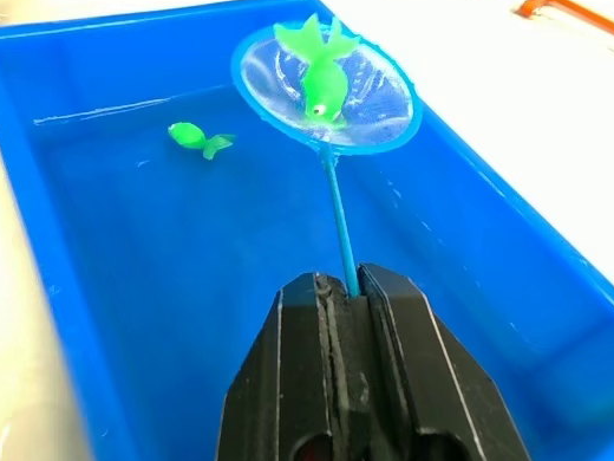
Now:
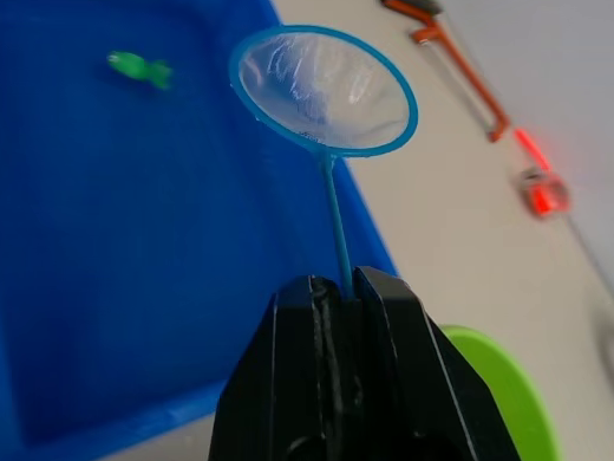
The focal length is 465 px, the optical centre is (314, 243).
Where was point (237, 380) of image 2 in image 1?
on the gripper
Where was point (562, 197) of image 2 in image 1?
out of view
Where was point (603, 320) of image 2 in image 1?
out of view
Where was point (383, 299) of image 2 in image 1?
on the gripper
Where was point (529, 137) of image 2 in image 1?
out of view
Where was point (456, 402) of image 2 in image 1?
on the gripper
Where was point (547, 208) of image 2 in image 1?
out of view
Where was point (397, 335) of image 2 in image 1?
on the gripper
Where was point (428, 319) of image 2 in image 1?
on the gripper
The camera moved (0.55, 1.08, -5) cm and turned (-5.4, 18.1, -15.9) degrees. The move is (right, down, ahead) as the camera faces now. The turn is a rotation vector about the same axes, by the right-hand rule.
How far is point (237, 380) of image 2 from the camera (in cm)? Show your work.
Match in image 1: it moves with the camera, so can't triangulate
Depth by eye: about 6.5 cm
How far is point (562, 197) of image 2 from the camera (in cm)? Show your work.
Match in image 1: out of view, so can't triangulate
Depth by eye: about 55.4 cm
